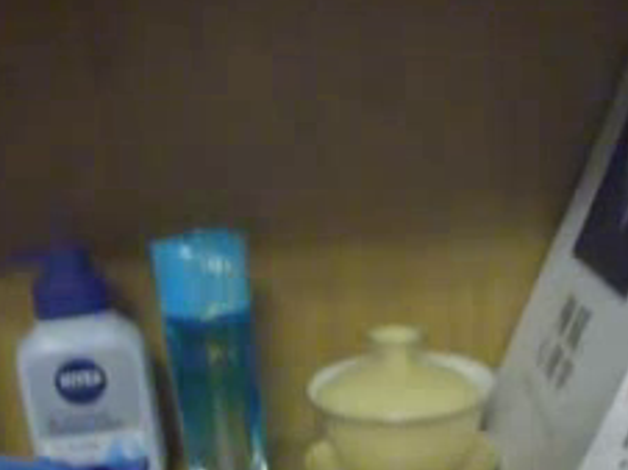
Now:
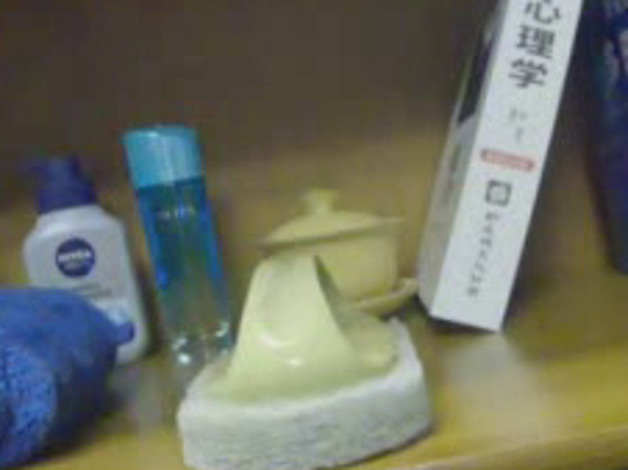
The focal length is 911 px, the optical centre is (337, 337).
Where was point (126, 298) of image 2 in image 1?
[141, 430]
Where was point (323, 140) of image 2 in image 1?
[396, 235]
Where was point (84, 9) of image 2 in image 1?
[109, 27]
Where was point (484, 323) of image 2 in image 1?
out of view
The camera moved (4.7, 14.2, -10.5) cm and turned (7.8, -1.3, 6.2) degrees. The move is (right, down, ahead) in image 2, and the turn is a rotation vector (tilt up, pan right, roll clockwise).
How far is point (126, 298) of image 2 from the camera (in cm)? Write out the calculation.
In image 1: (141, 430)
Lens distortion: too large to triangulate
Estimated depth ≈ 51.6 cm
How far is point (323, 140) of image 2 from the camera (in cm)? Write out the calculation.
In image 1: (396, 235)
Lens distortion: too large to triangulate
Estimated depth ≈ 56.9 cm
